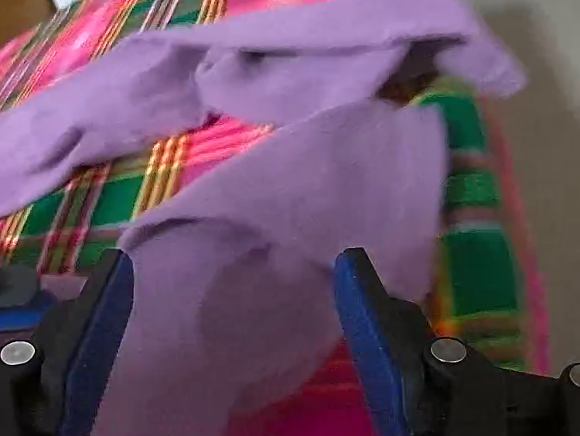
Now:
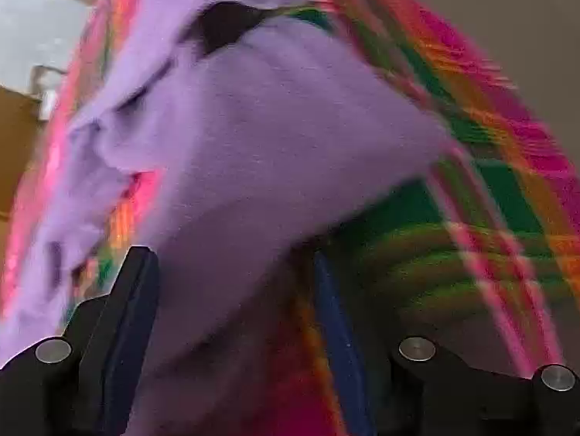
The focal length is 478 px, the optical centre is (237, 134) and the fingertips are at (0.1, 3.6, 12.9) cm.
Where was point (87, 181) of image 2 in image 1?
[155, 96]
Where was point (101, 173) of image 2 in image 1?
[176, 97]
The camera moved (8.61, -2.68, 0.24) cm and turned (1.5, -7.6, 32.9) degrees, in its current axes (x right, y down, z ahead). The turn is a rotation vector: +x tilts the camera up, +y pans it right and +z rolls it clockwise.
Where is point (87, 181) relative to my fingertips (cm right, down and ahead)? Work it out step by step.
Same point in image 1: (155, 96)
Lens distortion: small
With the camera's turn undone = (155, 96) rotated by (-1.5, 7.6, -32.9) degrees = (212, 141)
Parallax in x = 212 - 87 = 125 px
Pixels from centre = 212 - 237 = -25 px
Depth = (focal length * move right - pixels from centre * move ahead) / parallax = (478 * 8.61 - (-25) * 0.24) / 125 = (4115.58 - (-6)) / 125 = 4121.58 / 125 = 33.0 cm
Right of the camera ≈ -10.8 cm
Down from the camera ≈ 3.3 cm
Offset = (right, down, depth) - fingertips = (-10.8, 3.3, 33.0) - (0.1, 3.6, 12.9) = (-10.9, -0.3, 20.1) cm
Is that point where the fingertips would close? no
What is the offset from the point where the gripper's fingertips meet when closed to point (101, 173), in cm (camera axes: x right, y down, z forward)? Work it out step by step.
Same point in image 1: (176, 97)
Lens distortion: small
With the camera's turn undone = (176, 97) rotated by (-1.5, 7.6, -32.9) degrees = (230, 130)
Parallax in x = 230 - 101 = 129 px
Pixels from centre = 230 - 237 = -7 px
Depth = (focal length * move right - pixels from centre * move ahead) / parallax = (478 * 8.61 - (-7) * 0.24) / 129 = (4115.58 - (-1.68)) / 129 = 4117.26 / 129 = 31.9 cm
Right of the camera ≈ -9.4 cm
Down from the camera ≈ 2.6 cm
Offset = (right, down, depth) - fingertips = (-9.4, 2.6, 31.9) - (0.1, 3.6, 12.9) = (-9.5, -1.0, 19.0) cm
Is that point where the fingertips would close? no
